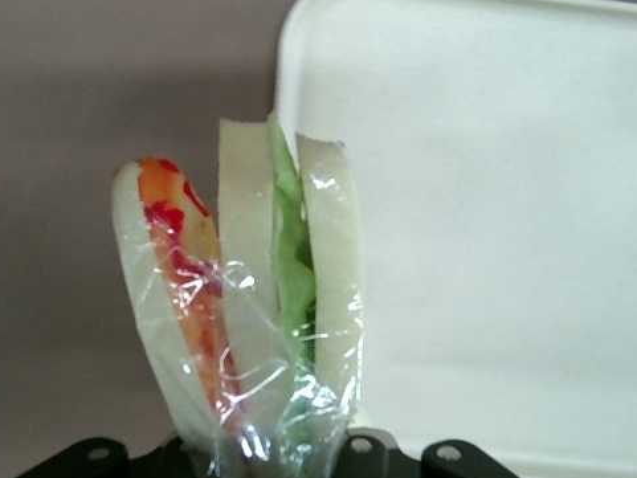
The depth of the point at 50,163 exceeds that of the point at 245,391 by 149 millimetres.
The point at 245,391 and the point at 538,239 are 202 millimetres apart.
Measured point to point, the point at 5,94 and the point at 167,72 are 79 millimetres apart.
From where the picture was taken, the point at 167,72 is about 239 millimetres away.
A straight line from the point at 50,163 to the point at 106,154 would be 29 millimetres long.
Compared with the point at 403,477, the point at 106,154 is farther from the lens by 146 millimetres.
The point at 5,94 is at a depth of 246 millimetres.
